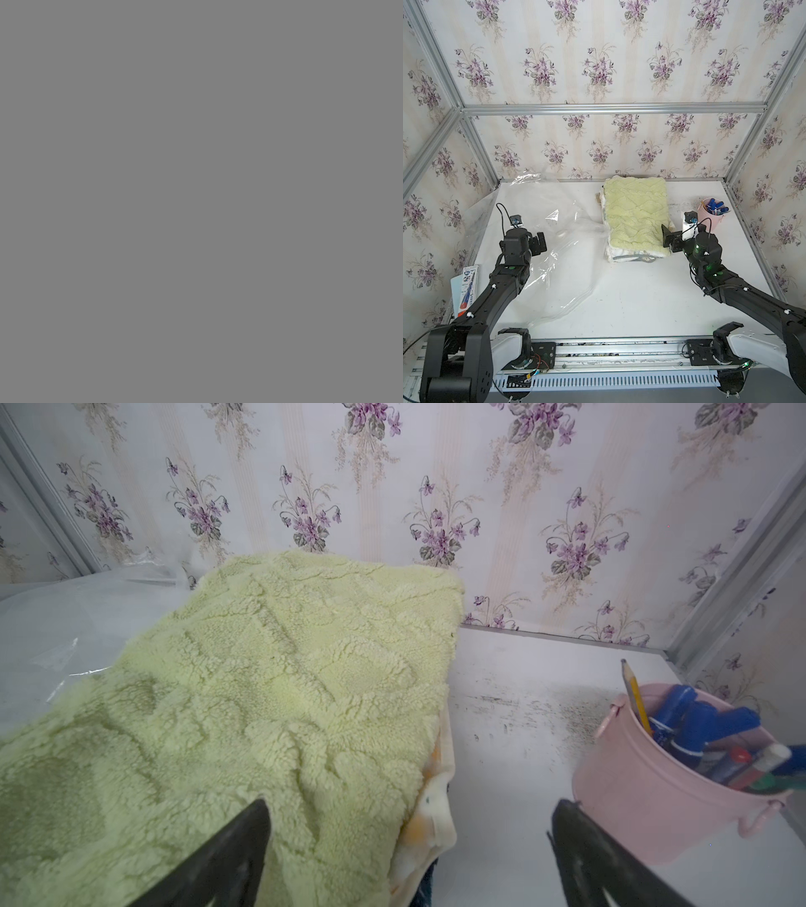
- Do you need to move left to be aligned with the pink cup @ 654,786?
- nope
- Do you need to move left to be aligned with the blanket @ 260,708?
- yep
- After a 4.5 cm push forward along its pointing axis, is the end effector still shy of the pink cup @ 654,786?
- yep
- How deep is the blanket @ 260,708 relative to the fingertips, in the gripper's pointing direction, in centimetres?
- It's 9.6 cm.
